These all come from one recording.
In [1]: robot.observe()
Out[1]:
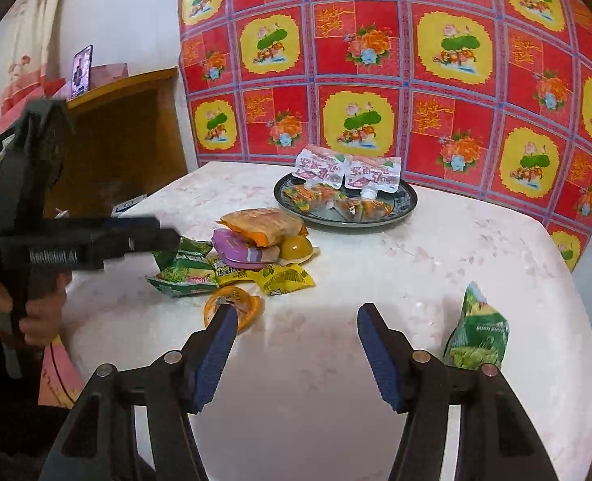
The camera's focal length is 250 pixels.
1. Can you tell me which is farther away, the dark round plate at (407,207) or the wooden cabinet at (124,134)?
The wooden cabinet.
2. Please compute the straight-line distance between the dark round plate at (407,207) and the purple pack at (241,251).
Roughly 0.191 metres.
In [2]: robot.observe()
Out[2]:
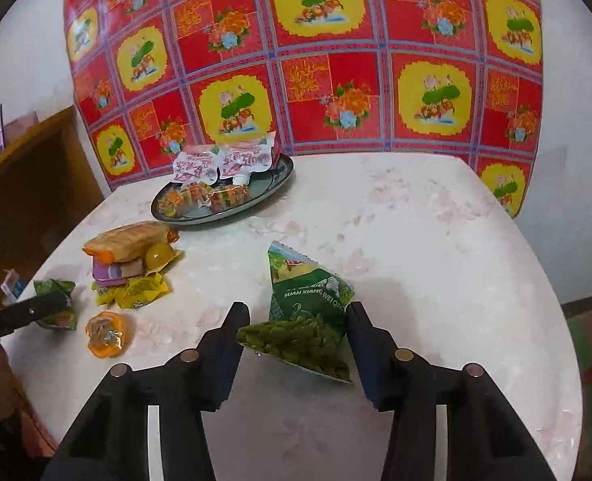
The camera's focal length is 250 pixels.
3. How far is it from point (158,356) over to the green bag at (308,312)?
Roughly 0.102 metres.
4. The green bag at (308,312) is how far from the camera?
Roughly 0.107 metres.
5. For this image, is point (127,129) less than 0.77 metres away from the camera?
Yes.
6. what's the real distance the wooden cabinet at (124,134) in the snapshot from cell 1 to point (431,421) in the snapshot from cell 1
Roughly 0.777 metres.
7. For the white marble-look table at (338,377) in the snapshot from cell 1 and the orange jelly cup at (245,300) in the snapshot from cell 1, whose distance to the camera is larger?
The orange jelly cup.
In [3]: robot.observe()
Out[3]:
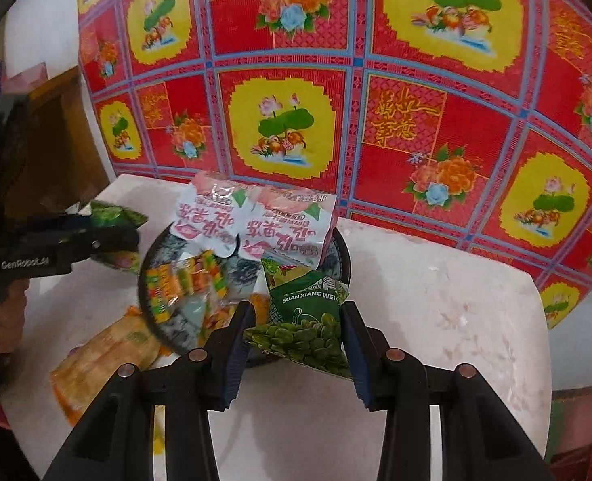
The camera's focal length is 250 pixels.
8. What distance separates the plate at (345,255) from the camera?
Roughly 0.193 metres.
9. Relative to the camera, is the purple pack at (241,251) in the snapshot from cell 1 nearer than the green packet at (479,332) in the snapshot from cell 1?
No.
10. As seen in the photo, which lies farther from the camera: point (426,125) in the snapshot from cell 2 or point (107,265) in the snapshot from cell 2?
Point (426,125) in the snapshot from cell 2.
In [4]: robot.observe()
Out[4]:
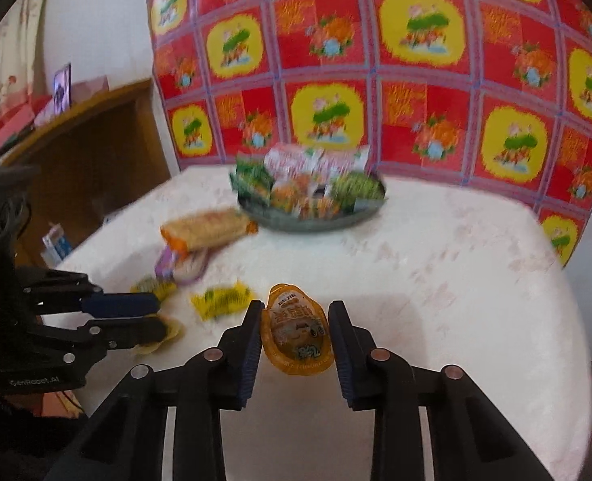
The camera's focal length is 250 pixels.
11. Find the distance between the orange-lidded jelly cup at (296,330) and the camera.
Roughly 0.110 metres.
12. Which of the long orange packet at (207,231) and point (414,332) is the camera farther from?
The long orange packet at (207,231).
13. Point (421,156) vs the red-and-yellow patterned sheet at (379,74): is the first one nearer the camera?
No.
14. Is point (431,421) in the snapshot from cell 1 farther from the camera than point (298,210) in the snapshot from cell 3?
No.
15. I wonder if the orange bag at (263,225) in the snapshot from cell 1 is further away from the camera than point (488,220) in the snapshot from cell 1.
No.
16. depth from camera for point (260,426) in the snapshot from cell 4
Roughly 0.107 metres.
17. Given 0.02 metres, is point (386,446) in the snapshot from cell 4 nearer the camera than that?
No.
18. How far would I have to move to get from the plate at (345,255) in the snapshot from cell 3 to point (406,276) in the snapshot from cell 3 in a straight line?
Roughly 0.059 metres.
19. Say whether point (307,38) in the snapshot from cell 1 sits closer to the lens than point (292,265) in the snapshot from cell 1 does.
No.
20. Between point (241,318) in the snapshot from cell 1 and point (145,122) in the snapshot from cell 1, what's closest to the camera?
Point (241,318) in the snapshot from cell 1.
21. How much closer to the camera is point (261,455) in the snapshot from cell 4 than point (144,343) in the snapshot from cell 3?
0.043 metres.
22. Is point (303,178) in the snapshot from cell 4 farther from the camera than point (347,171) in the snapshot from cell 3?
Yes.
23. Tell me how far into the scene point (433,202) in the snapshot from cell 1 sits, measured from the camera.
Roughly 0.293 metres.
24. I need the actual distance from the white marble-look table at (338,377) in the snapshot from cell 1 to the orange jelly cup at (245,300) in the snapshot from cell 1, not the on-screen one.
Roughly 0.081 metres.
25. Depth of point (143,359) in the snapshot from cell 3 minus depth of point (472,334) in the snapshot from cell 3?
Roughly -0.024 metres.
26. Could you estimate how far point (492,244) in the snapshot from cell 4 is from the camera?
Roughly 0.190 metres.
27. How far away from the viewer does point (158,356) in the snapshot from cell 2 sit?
Roughly 0.126 metres.
